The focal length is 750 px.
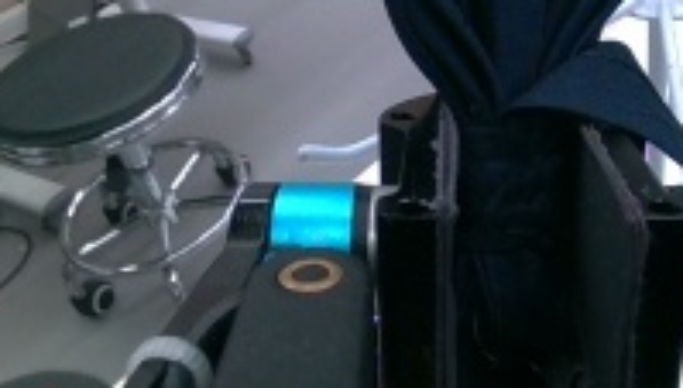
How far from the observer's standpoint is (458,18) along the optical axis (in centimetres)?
9.0

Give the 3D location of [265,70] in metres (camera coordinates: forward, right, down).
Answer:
(1.783, -0.174, -0.295)

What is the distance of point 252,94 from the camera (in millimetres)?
1725

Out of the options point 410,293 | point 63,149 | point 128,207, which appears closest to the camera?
point 410,293

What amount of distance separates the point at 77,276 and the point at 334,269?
4.282 ft

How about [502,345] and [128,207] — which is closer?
[502,345]

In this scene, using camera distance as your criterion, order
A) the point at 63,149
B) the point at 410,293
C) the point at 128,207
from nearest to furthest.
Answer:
the point at 410,293
the point at 63,149
the point at 128,207

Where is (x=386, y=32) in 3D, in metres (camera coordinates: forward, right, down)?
(1.784, 0.111, -0.392)

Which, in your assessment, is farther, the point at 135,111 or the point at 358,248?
the point at 135,111

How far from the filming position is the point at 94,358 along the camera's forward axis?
50.44 inches

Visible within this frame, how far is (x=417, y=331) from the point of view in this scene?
8.1cm

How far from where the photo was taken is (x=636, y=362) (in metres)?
0.08

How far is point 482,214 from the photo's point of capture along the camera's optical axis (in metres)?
0.10

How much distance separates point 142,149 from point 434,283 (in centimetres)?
122.0

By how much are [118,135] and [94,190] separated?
48.6cm

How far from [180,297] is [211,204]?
17.9 centimetres

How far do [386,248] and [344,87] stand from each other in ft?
5.25

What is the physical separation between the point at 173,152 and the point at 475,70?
1.42 m

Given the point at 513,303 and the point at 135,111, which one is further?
the point at 135,111

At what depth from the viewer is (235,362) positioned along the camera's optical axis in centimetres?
6.3

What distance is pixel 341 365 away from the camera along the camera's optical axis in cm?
6.2

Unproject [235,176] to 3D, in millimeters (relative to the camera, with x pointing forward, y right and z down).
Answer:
(1417, -191, -35)

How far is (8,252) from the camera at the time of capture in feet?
4.99
